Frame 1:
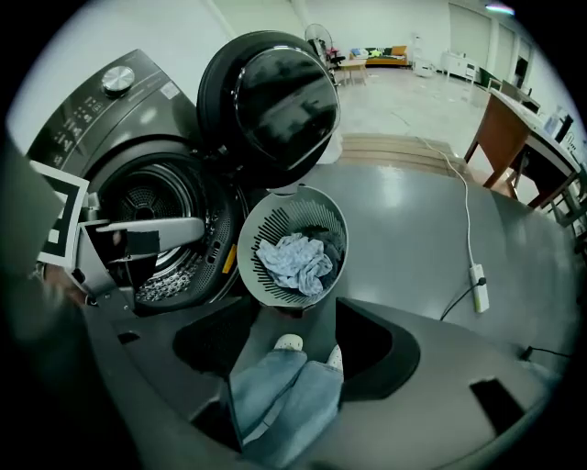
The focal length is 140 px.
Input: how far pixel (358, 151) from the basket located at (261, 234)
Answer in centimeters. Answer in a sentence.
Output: The actual distance between pixel (358, 151) and the basket located at (261, 234) is close to 91.2 centimeters.
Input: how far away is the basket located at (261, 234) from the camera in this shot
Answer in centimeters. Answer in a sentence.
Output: The basket located at (261, 234) is at a depth of 51.3 centimeters.
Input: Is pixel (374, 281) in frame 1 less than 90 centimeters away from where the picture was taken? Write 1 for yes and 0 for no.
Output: 1
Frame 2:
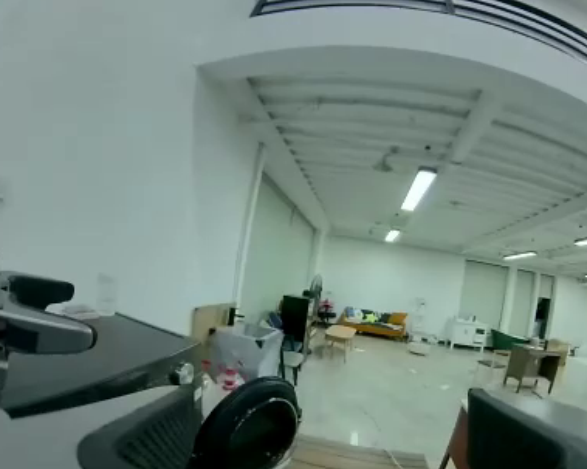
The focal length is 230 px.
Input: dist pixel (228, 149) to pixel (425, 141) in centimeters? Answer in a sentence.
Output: From pixel (228, 149) to pixel (425, 141) it is 185.1 centimeters.
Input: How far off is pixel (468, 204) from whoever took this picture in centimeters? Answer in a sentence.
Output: Measured from the camera, pixel (468, 204) is 298.9 centimeters away.
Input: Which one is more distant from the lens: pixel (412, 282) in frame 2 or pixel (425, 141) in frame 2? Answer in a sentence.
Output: Between pixel (425, 141) in frame 2 and pixel (412, 282) in frame 2, the one that lies farther from the camera is pixel (412, 282) in frame 2.
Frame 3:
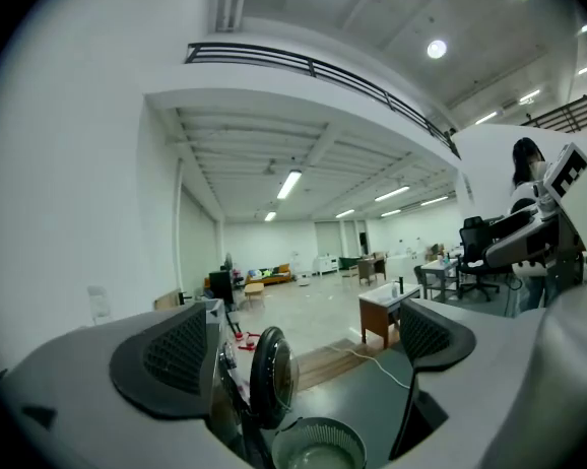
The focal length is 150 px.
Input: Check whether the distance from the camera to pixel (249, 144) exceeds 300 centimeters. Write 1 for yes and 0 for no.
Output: 0
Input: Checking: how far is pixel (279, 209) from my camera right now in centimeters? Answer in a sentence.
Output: Seen from the camera, pixel (279, 209) lies at a depth of 504.9 centimeters.
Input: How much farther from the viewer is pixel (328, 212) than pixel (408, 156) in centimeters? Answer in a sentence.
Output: Measured from the camera, pixel (328, 212) sits behind pixel (408, 156) by 324.0 centimeters.
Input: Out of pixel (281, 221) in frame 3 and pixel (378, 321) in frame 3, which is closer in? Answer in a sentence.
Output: Of pixel (281, 221) in frame 3 and pixel (378, 321) in frame 3, the one in front from the camera's view is pixel (378, 321) in frame 3.
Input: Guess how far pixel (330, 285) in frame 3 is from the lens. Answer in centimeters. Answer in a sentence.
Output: The depth at pixel (330, 285) in frame 3 is 455.6 centimeters.
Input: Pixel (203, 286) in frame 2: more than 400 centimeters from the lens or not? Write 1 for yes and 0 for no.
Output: 0
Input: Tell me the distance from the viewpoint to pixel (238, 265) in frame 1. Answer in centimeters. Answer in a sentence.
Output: The range from the camera to pixel (238, 265) in frame 1 is 38.7 centimeters.
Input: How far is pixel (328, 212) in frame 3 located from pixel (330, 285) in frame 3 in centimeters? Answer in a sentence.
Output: Pixel (328, 212) in frame 3 and pixel (330, 285) in frame 3 are 259.4 centimeters apart.
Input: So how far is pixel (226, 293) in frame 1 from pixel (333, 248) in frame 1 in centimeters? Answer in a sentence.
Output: From pixel (226, 293) in frame 1 to pixel (333, 248) in frame 1 it is 39.8 centimeters.
